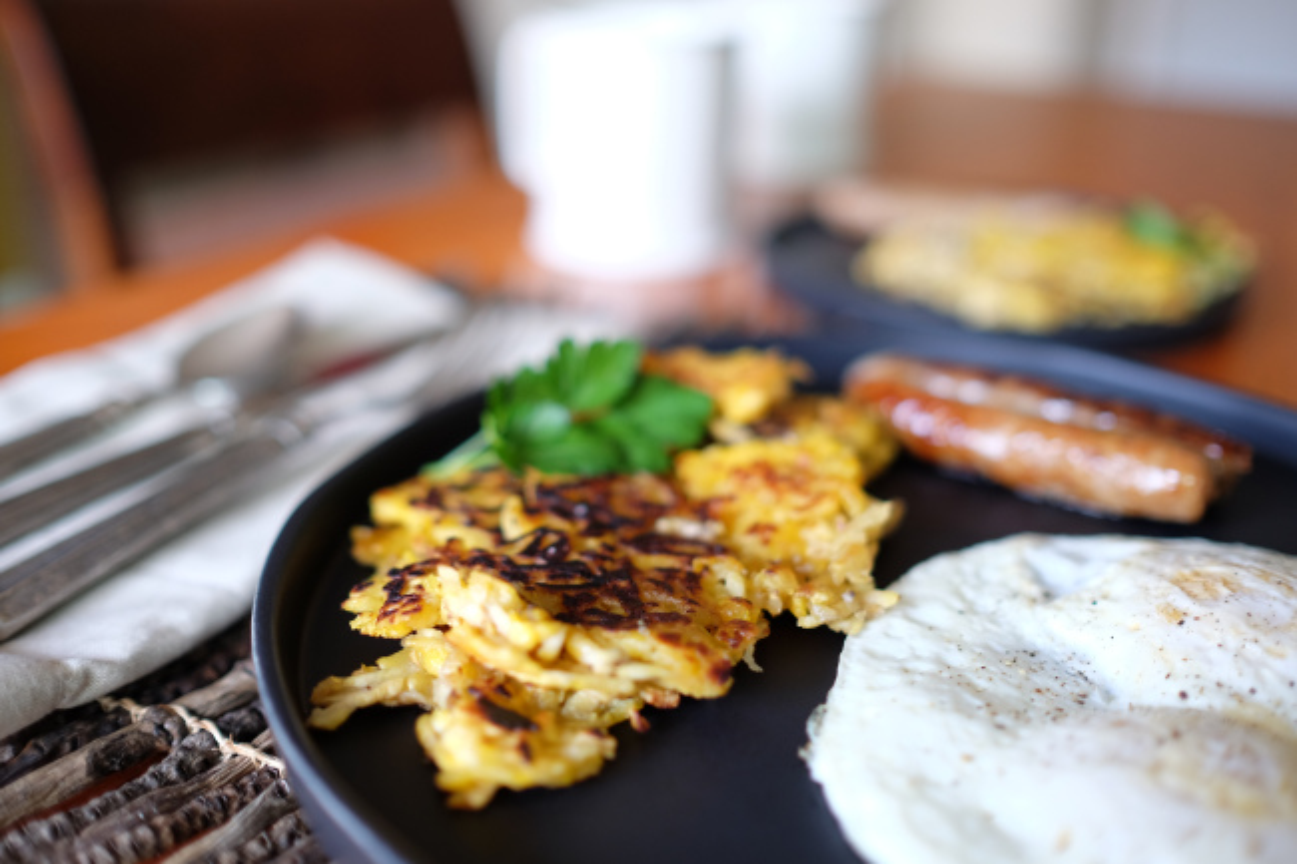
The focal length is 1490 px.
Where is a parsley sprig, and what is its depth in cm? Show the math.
Position in the image: (583, 416)
Edges: (426, 467), (711, 402)
Size in pixels = √((711 − 426)² + (467 − 402)²) = 292 px
Physical size ≈ 6.6 cm
Distance = focal length × physical size ÷ size in pixels = 1490 × 6.6 ÷ 292 = 33.7 cm
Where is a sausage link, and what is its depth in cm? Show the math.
Position in the image: (1048, 439)
Edges: (845, 384), (1232, 479)
Size in pixels = √((1232 − 845)² + (479 − 384)²) = 398 px
Physical size ≈ 8.8 cm
Distance = focal length × physical size ÷ size in pixels = 1490 × 8.8 ÷ 398 = 32.9 cm
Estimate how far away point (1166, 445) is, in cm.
31.8
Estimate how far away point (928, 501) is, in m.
0.333
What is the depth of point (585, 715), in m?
0.269
